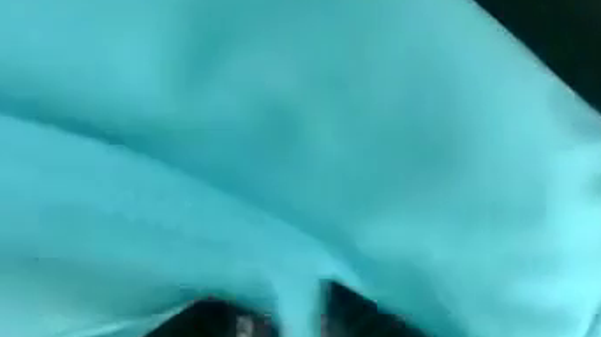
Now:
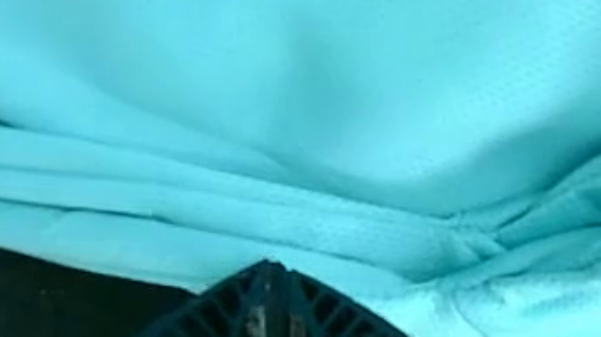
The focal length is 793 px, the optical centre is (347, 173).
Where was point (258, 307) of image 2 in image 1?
on the gripper
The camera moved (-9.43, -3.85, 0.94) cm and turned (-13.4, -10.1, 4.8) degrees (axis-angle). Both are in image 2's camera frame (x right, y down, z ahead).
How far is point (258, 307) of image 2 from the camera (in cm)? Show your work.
Same point in image 1: it moves with the camera, so can't triangulate
Estimated depth ≈ 11.7 cm
